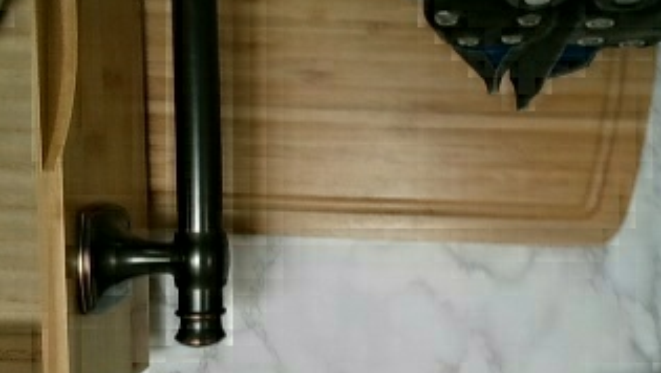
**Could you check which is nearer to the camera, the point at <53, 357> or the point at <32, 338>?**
the point at <53, 357>

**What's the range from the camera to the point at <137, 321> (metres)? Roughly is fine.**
0.38 m

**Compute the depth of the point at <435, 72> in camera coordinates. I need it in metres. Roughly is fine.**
0.38 m

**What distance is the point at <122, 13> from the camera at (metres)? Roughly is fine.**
0.37 m

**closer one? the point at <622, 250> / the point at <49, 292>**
the point at <49, 292>

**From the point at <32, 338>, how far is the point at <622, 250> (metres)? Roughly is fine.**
0.35 m

